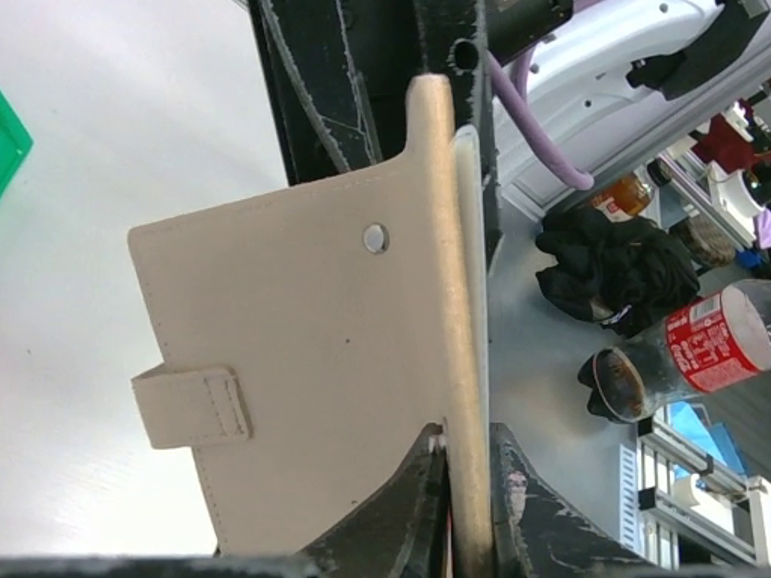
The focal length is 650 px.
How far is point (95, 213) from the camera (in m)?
0.52
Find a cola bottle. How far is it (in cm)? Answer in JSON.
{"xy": [729, 338], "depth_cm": 71.6}
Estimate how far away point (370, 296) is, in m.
0.14
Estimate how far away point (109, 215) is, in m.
0.53
